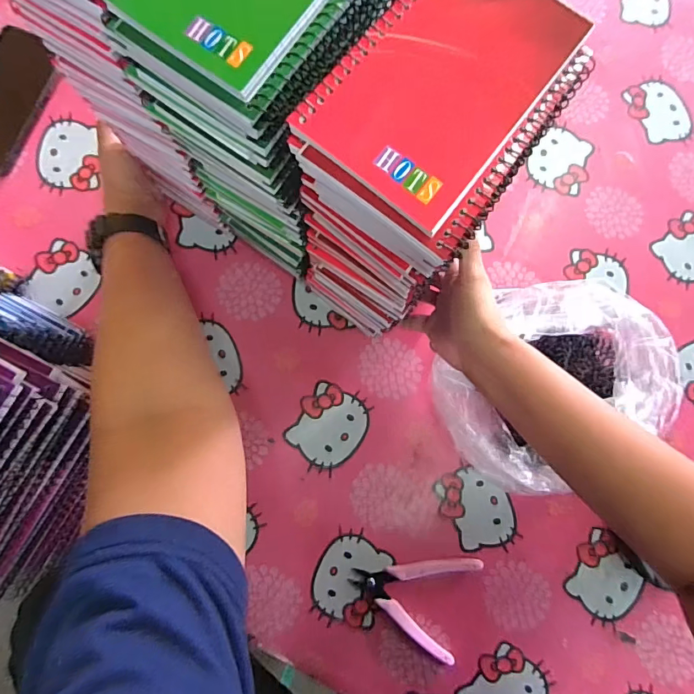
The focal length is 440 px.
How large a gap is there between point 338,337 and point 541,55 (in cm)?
30.9

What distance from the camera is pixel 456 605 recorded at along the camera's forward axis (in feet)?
1.415

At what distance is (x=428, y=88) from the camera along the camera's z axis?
20.3cm

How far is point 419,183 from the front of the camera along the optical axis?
19.3 centimetres

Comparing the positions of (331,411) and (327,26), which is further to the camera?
(331,411)

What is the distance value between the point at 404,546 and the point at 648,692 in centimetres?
27.6

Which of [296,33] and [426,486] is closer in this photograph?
[296,33]

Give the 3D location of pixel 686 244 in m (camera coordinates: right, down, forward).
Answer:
(0.389, -0.118, 0.502)

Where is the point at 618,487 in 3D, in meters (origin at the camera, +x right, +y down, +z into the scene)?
(0.185, 0.095, 0.299)

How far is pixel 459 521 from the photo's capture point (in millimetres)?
445

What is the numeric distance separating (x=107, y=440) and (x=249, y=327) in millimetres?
229

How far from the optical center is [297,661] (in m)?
0.421

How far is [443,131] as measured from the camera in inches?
7.90

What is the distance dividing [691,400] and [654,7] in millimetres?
490

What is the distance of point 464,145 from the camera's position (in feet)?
0.656

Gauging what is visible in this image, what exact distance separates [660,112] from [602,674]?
624 millimetres

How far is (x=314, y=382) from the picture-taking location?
0.460m

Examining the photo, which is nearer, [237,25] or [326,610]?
[237,25]

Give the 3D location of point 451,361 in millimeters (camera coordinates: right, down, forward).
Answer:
(89, 12, 372)

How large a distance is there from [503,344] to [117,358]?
0.274 meters

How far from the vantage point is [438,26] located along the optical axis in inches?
8.12
